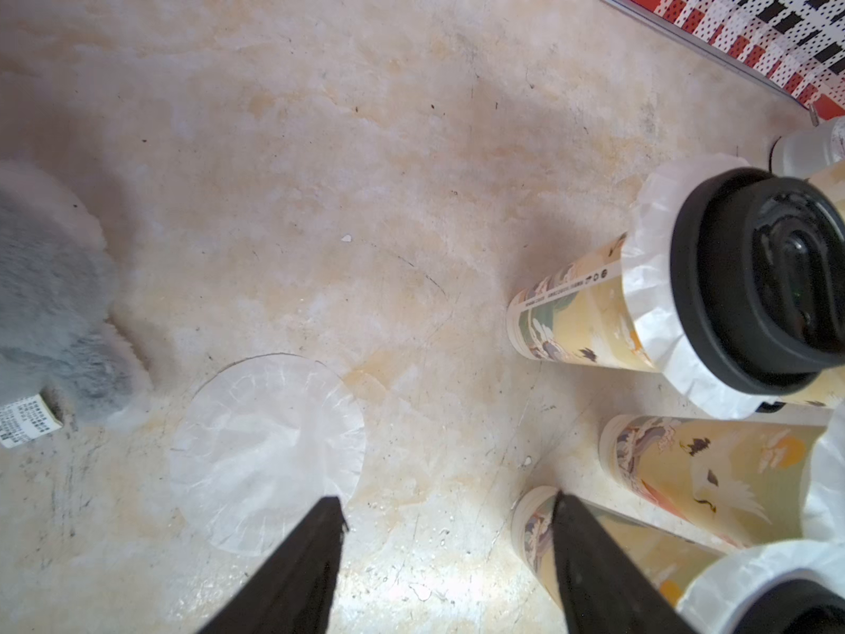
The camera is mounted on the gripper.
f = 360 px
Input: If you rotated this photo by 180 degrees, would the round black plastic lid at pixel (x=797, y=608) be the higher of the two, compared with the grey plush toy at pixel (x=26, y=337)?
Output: Yes
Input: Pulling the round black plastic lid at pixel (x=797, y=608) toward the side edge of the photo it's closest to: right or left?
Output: Right
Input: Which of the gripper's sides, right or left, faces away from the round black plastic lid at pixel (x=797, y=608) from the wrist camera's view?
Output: Left
